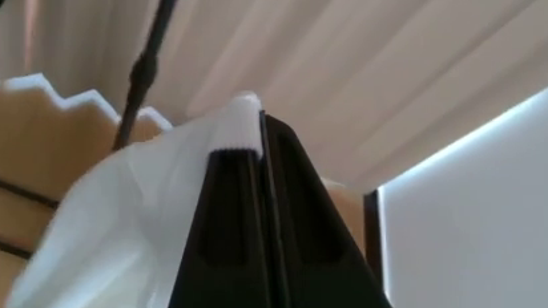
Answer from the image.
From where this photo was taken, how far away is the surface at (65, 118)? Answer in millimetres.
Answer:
1354 mm
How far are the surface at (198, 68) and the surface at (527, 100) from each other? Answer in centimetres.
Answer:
90.0 cm
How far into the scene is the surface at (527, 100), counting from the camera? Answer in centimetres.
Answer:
124.9 cm
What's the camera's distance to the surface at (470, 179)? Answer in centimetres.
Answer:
133.6 cm
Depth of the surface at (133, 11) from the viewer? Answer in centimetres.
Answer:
107.4 cm
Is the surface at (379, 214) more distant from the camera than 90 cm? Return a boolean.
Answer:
True
